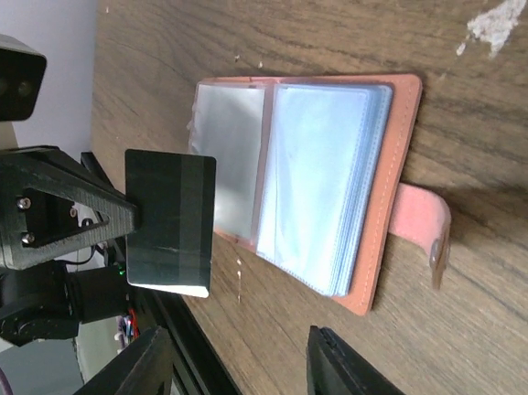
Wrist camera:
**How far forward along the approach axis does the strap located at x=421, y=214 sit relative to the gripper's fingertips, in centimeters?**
5.6 centimeters

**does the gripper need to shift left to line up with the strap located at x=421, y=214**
Nope

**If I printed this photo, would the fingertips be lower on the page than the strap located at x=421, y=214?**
Yep

